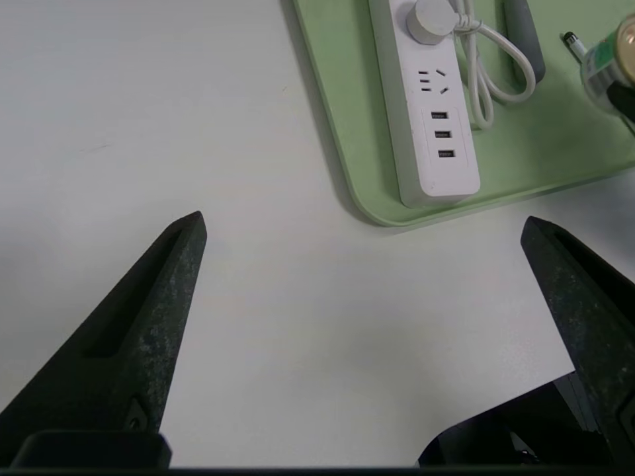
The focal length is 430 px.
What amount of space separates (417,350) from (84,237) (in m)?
0.221

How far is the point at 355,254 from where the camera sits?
0.959 ft

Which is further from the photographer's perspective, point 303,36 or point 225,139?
point 303,36

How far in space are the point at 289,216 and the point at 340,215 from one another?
36 mm

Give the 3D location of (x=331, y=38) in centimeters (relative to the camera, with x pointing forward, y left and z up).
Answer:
(31.4, -1.1, 14.7)

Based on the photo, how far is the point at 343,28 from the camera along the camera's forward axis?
12.56 inches

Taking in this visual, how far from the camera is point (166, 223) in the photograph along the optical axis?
0.262 meters

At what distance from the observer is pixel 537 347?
12.51 inches

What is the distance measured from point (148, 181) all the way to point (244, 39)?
122mm

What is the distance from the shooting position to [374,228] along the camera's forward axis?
0.983 feet

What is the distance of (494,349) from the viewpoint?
0.308 meters

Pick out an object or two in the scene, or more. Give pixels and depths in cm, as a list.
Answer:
- marker (573, 44): 37.7 cm

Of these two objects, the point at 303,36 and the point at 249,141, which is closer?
the point at 249,141

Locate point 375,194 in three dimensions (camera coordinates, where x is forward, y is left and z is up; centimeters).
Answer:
(30.2, -4.1, 3.1)

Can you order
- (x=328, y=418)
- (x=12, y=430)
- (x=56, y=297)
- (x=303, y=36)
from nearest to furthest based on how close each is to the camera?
1. (x=12, y=430)
2. (x=56, y=297)
3. (x=328, y=418)
4. (x=303, y=36)

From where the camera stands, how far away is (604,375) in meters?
0.089

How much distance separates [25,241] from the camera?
0.789ft

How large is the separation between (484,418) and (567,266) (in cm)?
23.8
